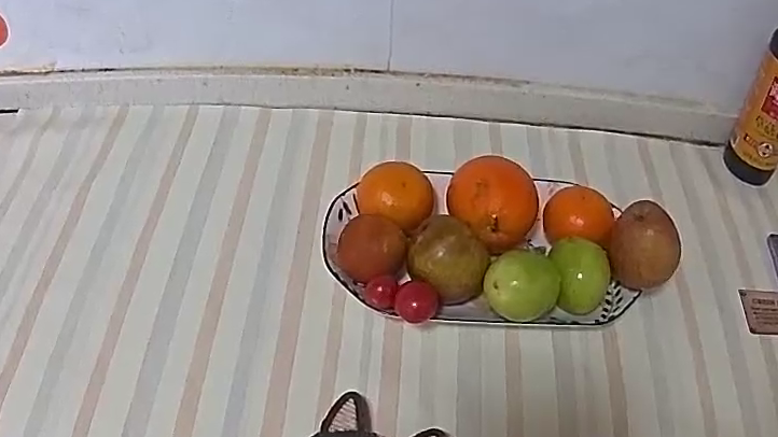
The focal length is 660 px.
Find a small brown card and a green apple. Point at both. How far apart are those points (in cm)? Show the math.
Small brown card: at (773, 312), depth: about 49.4 cm
Green apple: at (522, 283), depth: about 45.5 cm
Gap in the image plane: about 27.7 cm
Depth gap = 49.4 - 45.5 = 3.9 cm
Straight-line distance = sqrt(gap in the image plane^2 + depth gap^2) = sqrt(27.7^2 + 3.9^2) = 28.0 cm
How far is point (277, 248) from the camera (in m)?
0.57
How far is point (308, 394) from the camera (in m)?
0.48
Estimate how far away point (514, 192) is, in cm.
50.0
